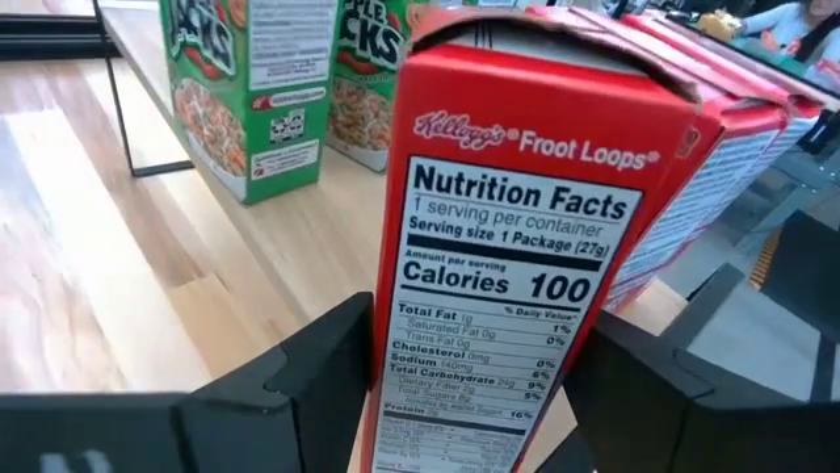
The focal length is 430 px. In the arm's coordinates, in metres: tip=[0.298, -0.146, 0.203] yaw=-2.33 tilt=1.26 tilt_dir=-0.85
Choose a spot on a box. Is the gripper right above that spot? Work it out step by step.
Box: at (250, 59)
Where the gripper would land: (467, 312)
Offset right in the picture ≈ -0.082 m
Offset up in the picture ≈ 0.091 m
Picture right, in the arm's axes = (cos(yaw), sin(yaw)) = (cos(-2.33), sin(-2.33)) = (-0.688, -0.725)
Picture up, in the arm's axes = (-sin(yaw), cos(yaw)) = (0.725, -0.688)
Move = offset right * picture right + offset up * picture up = -0.082 * (-0.688, -0.725) + 0.091 * (0.725, -0.688) = (0.122, -0.003) m
Goal = tip + move = (0.298, -0.146) + (0.122, -0.003) = (0.420, -0.149) m
Distance to move = sqrt(0.122^2 + (-0.003)^2) = 0.122 m
Lined up (within 0.02 m)? 0.122 >= 0.02, so no
